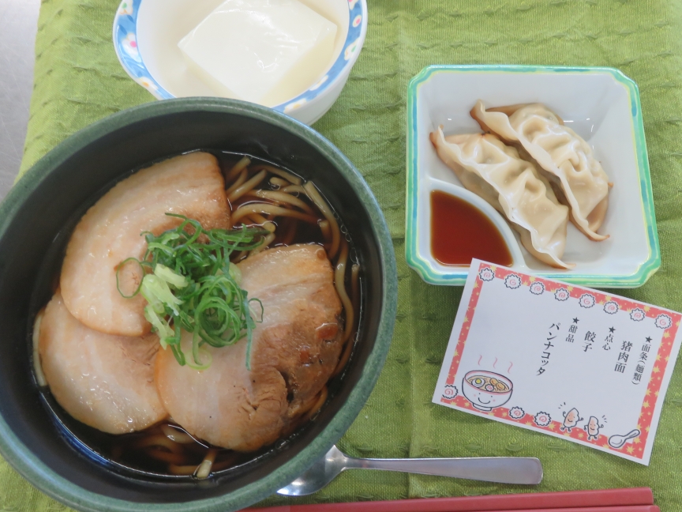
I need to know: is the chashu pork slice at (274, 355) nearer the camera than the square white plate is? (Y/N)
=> Y
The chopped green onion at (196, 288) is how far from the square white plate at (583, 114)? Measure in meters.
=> 0.242 metres
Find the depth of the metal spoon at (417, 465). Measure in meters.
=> 0.293 metres
